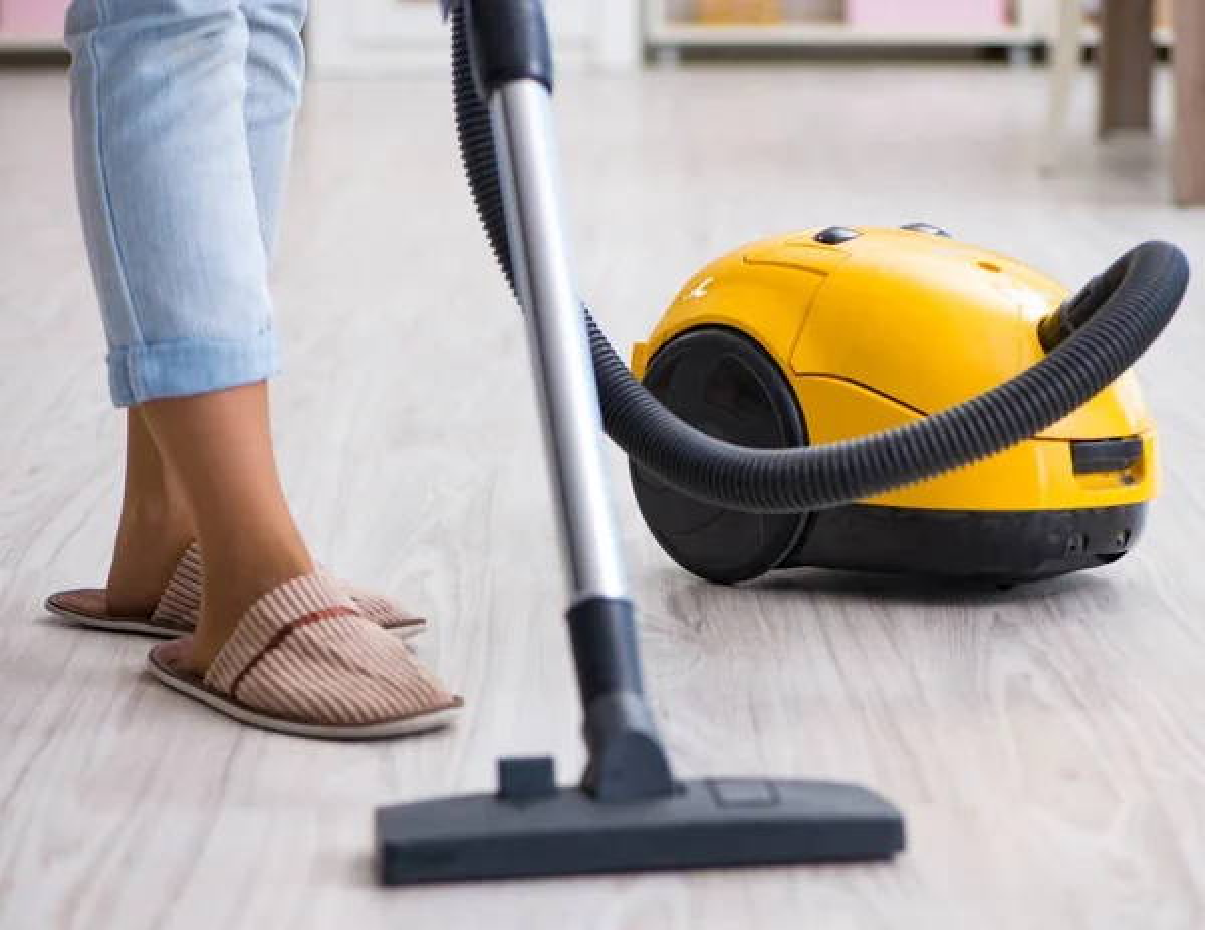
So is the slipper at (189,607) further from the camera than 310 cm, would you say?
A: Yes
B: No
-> B
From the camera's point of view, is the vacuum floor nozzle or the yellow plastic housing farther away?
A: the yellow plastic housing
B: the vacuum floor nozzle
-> A
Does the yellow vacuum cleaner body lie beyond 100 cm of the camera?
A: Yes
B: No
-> A
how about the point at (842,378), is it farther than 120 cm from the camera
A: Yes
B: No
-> A
